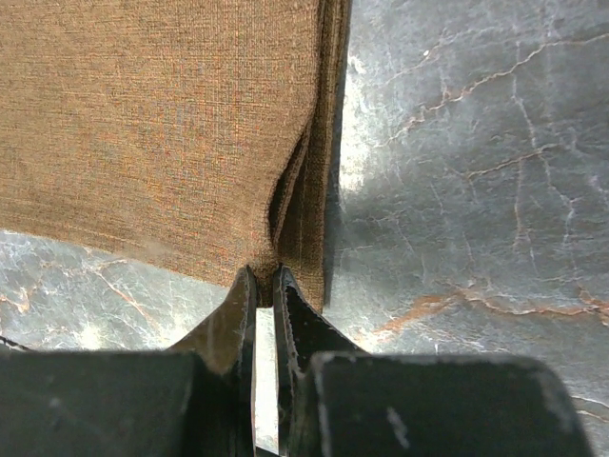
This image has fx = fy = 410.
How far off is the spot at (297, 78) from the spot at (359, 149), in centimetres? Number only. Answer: 3.0
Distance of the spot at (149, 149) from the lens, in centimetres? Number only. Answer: 16.6
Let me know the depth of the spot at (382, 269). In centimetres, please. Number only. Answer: 14.7
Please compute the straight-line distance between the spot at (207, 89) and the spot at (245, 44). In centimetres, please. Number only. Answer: 2.2
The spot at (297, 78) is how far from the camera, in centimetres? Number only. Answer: 13.1
